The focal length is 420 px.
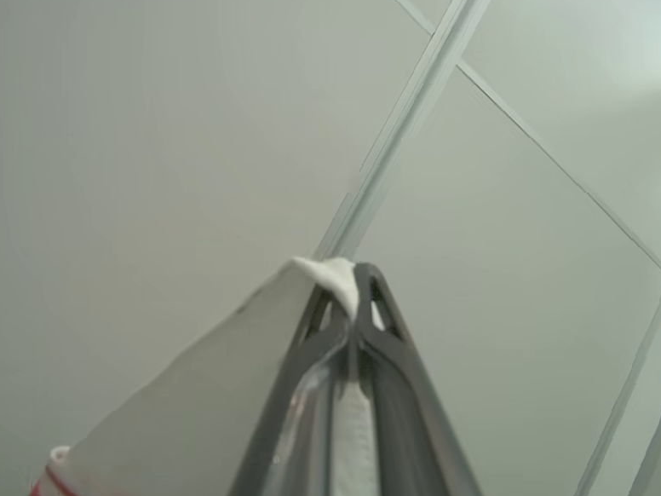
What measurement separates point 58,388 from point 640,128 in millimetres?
1130

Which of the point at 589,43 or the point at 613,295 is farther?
the point at 613,295

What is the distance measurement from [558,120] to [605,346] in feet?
1.632

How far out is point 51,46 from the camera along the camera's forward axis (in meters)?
0.546

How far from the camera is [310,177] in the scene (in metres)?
0.654

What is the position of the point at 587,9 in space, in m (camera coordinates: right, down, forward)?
(0.474, -0.441, 0.729)

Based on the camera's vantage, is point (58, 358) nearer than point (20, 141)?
No

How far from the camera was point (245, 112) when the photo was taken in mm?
632

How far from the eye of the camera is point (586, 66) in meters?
0.746

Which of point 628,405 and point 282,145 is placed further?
point 628,405

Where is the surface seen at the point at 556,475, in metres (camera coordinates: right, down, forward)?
(0.473, 0.479, 0.839)

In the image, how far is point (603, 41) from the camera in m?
0.751

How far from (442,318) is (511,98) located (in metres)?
0.399

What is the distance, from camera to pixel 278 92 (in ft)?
2.106

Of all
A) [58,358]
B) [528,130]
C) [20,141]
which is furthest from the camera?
[528,130]

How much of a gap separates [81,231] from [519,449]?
33.35 inches

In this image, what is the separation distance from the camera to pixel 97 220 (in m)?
0.595

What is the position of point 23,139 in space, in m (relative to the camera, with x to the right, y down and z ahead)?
(-0.392, -0.139, 0.552)

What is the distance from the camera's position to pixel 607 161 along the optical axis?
79.3 cm

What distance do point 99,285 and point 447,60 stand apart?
622 mm

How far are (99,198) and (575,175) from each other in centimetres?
81.1

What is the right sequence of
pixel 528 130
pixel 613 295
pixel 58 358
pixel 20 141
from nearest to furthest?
pixel 20 141 < pixel 58 358 < pixel 528 130 < pixel 613 295

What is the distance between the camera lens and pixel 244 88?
629mm
